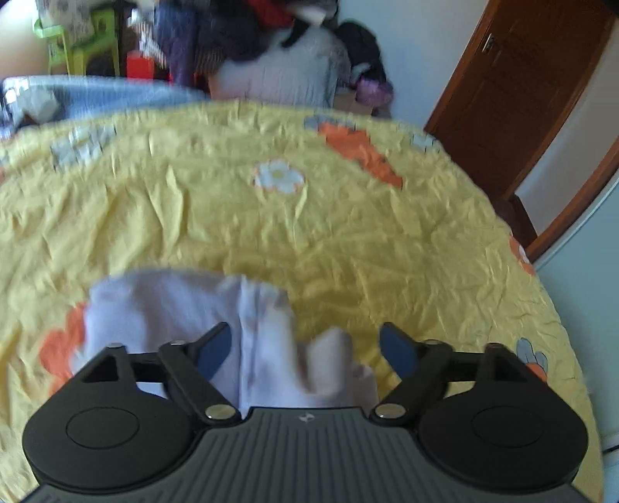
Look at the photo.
how far away is pixel (125, 117) from the camera in this shot
[centimetres] Number only.
34.5
Which of the two, pixel (405, 207) or the bed at (348, 240), is further from the camera?
pixel (405, 207)
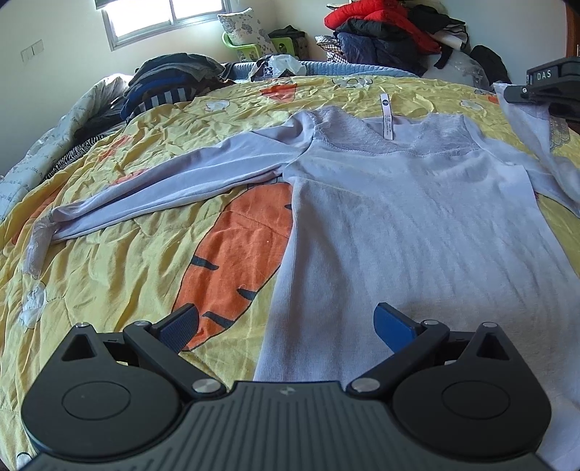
how far away is the yellow bedspread at (127, 275) from the camera in this shot
[centimetres] Number only.
22.3
Which of the two, pixel (143, 261) or pixel (71, 370), is further from the camera?
pixel (143, 261)
